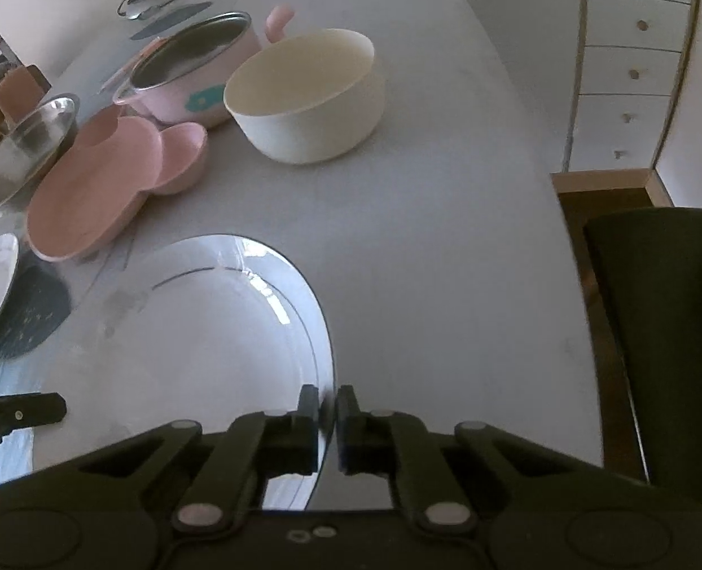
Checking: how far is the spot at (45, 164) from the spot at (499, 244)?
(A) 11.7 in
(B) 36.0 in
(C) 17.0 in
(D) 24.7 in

C

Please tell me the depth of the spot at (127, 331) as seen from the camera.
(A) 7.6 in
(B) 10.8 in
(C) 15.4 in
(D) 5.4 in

A

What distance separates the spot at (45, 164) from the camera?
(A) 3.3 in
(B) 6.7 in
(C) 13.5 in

C

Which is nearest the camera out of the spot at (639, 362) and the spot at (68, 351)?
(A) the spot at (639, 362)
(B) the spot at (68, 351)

B

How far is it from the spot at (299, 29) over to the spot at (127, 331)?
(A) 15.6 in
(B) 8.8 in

A

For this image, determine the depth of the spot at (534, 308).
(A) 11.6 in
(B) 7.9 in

B

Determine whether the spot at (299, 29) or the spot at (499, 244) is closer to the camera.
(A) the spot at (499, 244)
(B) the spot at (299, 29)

A

